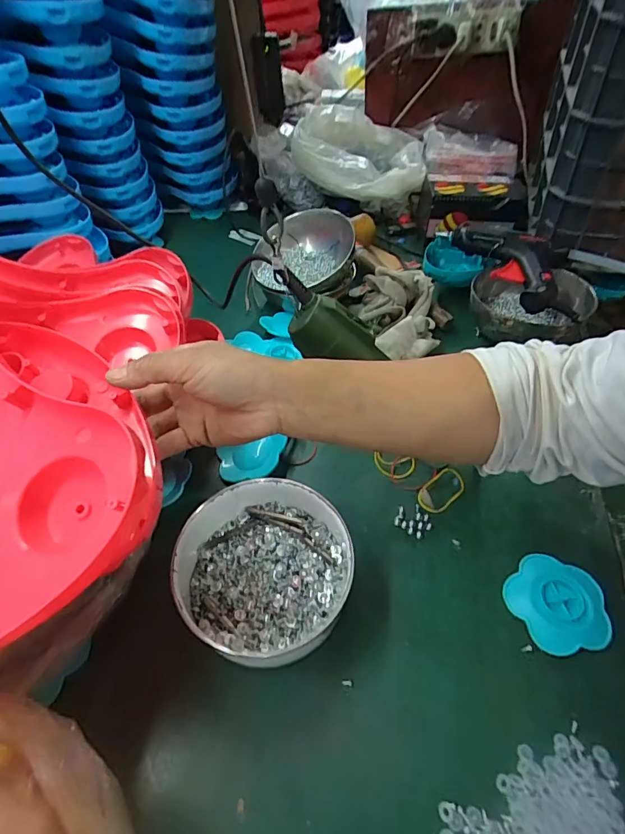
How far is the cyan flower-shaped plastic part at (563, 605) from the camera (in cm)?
38.2
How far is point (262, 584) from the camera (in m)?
0.344
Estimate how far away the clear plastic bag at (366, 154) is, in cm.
78.0
